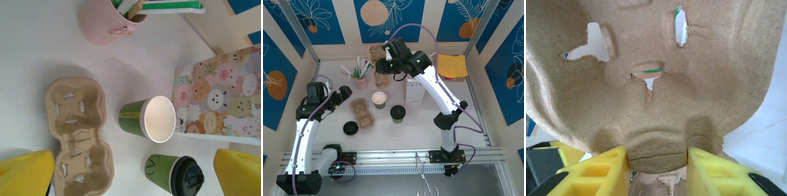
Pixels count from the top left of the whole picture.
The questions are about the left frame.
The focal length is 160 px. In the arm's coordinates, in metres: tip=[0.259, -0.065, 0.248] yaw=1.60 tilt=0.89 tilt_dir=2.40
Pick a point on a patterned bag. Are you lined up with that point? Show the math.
Patterned bag: at (220, 103)
Going straight down, the gripper lands at: (44, 134)
Offset right in the image ≈ 0.337 m
Offset up in the image ≈ 0.057 m
Image right, in the arm's axes = (cos(yaw), sin(yaw)) = (cos(1.60), sin(1.60)) = (-0.029, 1.000)
Image up, in the arm's axes = (-sin(yaw), cos(yaw)) = (-1.000, -0.029)
Move = offset right · image right + offset up · image up = 0.337 · (-0.029, 1.000) + 0.057 · (-1.000, -0.029) = (-0.067, 0.335) m
Target = tip + move = (0.259, -0.065) + (-0.067, 0.335) = (0.192, 0.270) m
Distance to move = √((-0.067)² + 0.335²) = 0.342 m
Lined up (within 0.02 m)? 0.342 ≥ 0.02, so no
